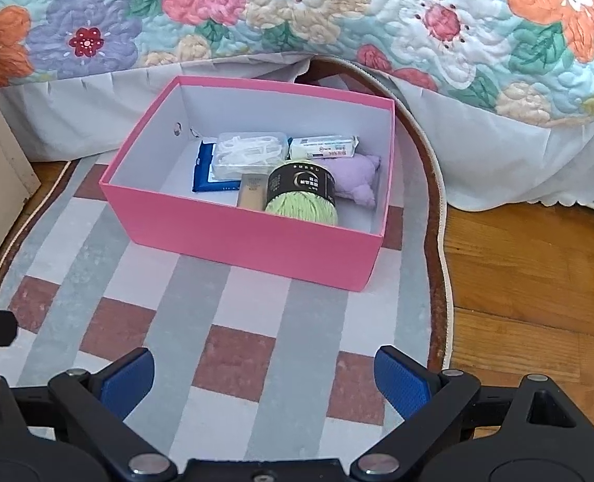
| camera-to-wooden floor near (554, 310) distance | 16.2 inches |
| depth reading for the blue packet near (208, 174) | 19.0 inches |
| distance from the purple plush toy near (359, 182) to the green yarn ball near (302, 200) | 3.6 inches |
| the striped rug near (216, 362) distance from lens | 14.2 inches |
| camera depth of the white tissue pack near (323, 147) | 18.2 inches |
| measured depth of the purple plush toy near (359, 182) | 17.5 inches |
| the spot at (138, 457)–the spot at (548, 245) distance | 22.6 inches |
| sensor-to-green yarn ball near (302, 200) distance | 15.2 inches |
